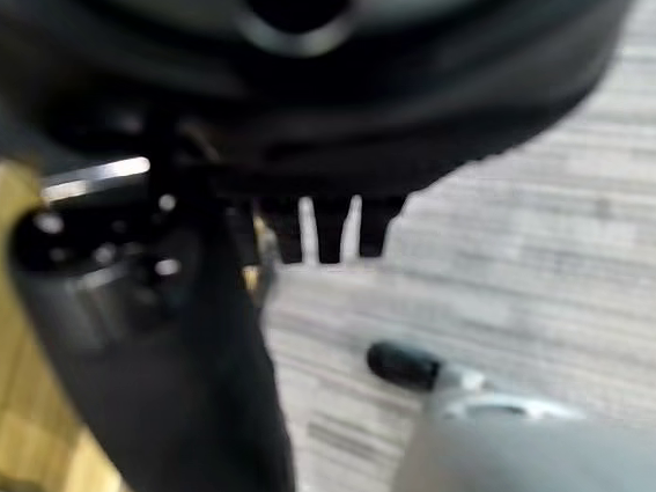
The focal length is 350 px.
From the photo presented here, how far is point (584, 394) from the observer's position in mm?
474

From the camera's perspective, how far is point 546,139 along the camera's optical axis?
562 millimetres

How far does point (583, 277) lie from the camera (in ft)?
1.661

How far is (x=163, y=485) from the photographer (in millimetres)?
59

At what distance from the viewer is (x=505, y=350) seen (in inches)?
20.27

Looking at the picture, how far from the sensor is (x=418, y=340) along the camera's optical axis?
553 mm

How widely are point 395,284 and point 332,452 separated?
0.296 metres

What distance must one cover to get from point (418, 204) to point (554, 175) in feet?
0.681

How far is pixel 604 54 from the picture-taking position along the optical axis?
0.169 feet

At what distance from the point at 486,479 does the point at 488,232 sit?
0.480 meters

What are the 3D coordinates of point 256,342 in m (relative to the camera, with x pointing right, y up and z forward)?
(-0.014, -0.019, 0.069)

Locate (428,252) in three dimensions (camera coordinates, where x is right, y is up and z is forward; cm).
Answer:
(16.9, -1.2, 57.7)

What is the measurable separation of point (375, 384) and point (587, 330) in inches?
12.51

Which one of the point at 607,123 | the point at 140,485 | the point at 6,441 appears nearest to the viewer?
the point at 140,485

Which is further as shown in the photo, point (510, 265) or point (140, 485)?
point (510, 265)

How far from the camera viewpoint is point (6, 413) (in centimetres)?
43.1

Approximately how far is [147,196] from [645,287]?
2.095 ft

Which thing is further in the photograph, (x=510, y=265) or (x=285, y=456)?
(x=510, y=265)

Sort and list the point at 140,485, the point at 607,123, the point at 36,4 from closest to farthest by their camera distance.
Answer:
the point at 36,4, the point at 140,485, the point at 607,123

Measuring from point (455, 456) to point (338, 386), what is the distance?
443 millimetres

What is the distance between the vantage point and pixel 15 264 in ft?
0.147

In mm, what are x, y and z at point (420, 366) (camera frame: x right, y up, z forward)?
(140, -181, 514)

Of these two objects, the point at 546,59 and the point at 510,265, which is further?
the point at 510,265
